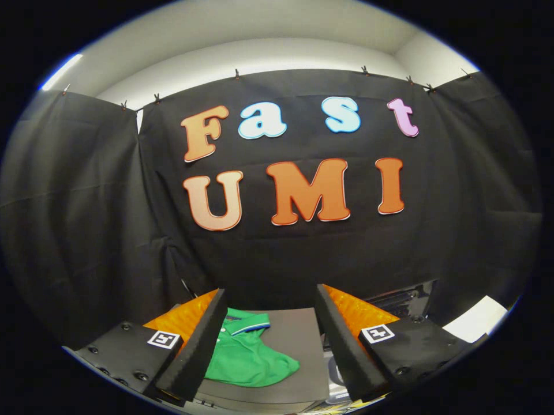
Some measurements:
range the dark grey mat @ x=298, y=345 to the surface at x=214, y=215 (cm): 75
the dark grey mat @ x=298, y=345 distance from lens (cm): 28
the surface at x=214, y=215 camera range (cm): 88
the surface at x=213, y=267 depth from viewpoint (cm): 94
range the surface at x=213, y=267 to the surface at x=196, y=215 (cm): 34
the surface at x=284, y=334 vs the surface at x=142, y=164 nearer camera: surface at x=284, y=334
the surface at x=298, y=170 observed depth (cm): 85
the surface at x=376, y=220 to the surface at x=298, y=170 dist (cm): 50
